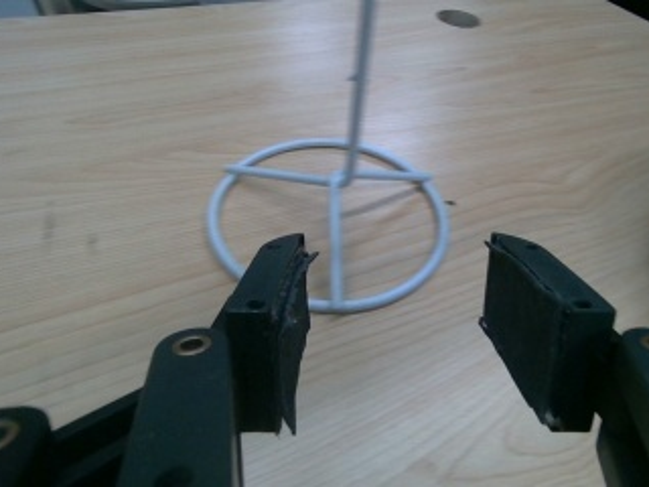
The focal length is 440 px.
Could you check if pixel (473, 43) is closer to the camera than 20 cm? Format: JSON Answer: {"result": false}
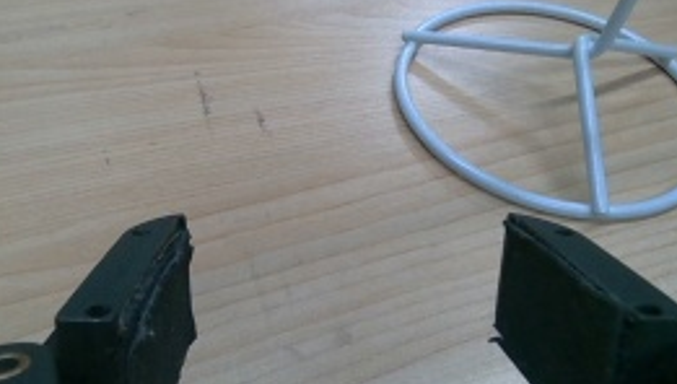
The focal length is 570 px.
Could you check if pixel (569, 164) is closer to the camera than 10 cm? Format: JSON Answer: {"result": false}
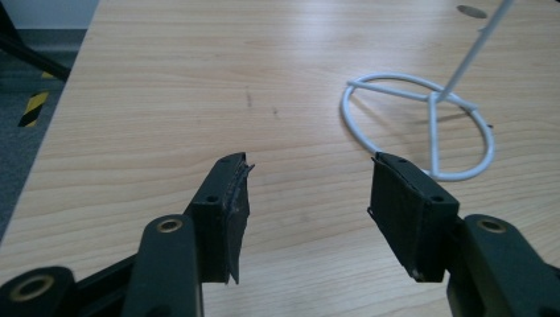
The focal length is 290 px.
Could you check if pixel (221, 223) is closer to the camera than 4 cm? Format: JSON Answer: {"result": false}
